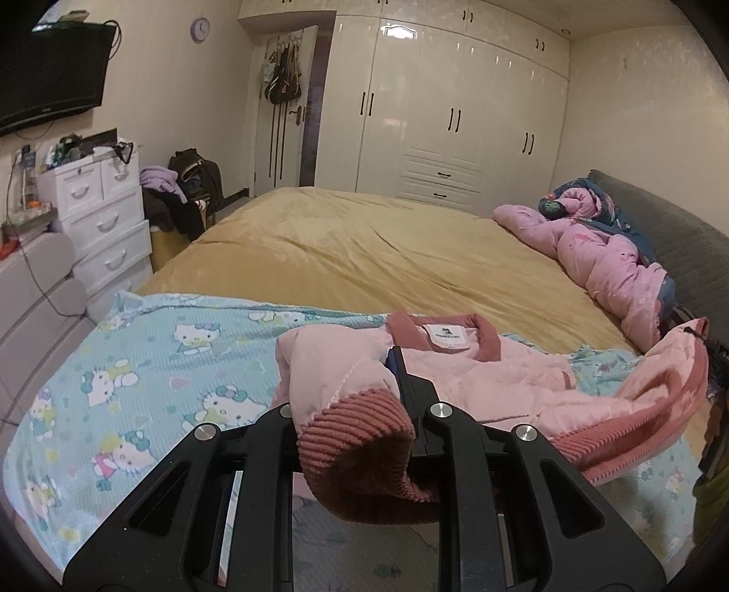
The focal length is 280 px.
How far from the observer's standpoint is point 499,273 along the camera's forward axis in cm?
92.0

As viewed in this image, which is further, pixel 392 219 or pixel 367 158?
pixel 367 158

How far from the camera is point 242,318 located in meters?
0.511

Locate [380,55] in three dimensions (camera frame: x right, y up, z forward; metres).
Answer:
(0.146, 2.025, 1.804)

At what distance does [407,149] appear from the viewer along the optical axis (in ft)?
7.454

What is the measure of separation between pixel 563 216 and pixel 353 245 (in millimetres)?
1199

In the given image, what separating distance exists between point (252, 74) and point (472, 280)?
3146 millimetres

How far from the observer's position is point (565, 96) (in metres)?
1.744

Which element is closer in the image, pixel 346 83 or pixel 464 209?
pixel 346 83

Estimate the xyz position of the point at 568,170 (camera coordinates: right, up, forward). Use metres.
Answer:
(1.985, 1.150, 2.008)

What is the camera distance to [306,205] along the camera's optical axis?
1.262 metres

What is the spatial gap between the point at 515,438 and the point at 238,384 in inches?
16.50

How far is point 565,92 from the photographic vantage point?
172.3 centimetres

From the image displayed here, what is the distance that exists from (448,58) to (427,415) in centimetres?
276.7

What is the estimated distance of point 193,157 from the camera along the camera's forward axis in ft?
5.362

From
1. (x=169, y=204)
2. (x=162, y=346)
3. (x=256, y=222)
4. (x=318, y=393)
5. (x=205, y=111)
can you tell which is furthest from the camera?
(x=205, y=111)

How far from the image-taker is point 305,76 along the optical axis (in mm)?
2060

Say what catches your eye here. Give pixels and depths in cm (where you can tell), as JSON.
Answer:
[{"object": "jacket", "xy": [483, 369]}, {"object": "blanket", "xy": [151, 364], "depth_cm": 36.2}]
